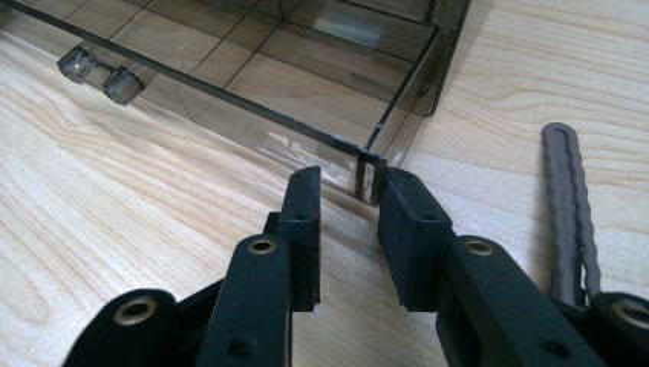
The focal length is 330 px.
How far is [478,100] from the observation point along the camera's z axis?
131 mm

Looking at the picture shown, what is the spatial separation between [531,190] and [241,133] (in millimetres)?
103

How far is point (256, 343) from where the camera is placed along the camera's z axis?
0.05 m

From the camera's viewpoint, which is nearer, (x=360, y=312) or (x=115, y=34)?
(x=360, y=312)

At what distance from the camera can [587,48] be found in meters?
0.14

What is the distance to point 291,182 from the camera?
8.8 cm

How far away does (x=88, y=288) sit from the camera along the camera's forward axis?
0.11 metres

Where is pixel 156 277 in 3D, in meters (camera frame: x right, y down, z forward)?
(-0.055, 0.031, 0.110)

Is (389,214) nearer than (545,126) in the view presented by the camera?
Yes

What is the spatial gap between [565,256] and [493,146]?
0.147 feet

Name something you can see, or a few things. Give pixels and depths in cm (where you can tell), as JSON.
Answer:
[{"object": "inner dividers", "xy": [253, 58], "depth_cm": 15.1}, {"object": "ribbed grey cable", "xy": [570, 213]}]

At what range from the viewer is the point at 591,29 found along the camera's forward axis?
0.469 ft

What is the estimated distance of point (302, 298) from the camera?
7.6 cm

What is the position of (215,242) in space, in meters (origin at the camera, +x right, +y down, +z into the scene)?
(-0.037, 0.020, 0.114)

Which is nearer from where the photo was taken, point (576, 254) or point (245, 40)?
point (576, 254)

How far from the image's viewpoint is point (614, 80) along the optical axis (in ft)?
0.43

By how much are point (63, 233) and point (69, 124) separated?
0.169 feet
